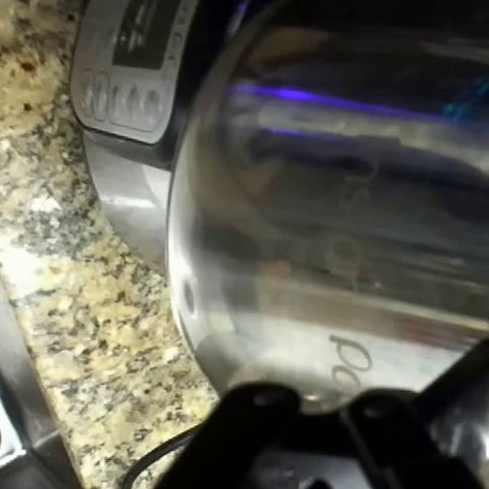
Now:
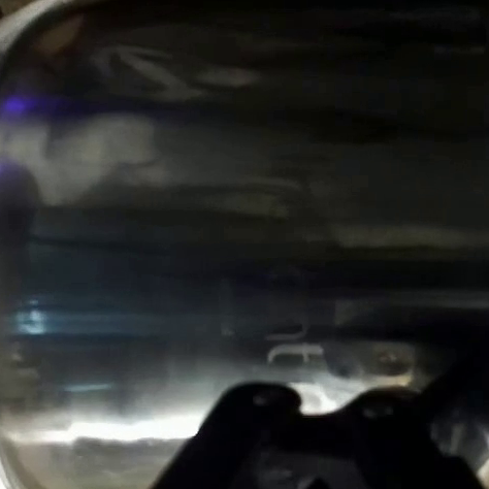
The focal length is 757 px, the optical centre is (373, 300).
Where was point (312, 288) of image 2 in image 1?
moved
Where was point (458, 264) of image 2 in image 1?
moved
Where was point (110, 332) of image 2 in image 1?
out of view
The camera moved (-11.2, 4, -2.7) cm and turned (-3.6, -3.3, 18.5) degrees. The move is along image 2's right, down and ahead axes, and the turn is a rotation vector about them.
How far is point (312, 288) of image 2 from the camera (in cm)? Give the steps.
Same point in image 1: it moved, so can't triangulate
Depth ≈ 14.7 cm
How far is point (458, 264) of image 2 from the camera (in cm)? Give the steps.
Same point in image 1: it moved, so can't triangulate
Depth ≈ 14.7 cm
